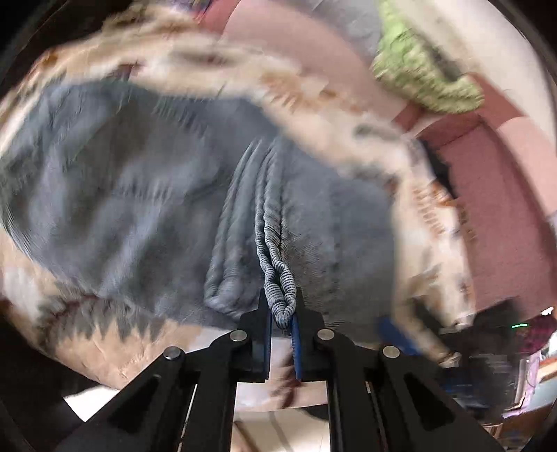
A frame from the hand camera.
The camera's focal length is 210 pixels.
Q: Quick one: the grey ribbed corduroy pants at 146,187 nearer the lens than point 384,185?
A: yes
Q: Between point 390,169 and point 405,277, which is at greater depth? Reply in plain English.
A: Farther: point 390,169
Q: Please tell me the depth of point 304,268 as seen from the camera. Use centimeters. Reply in plain English.
A: Approximately 15.5 centimeters.
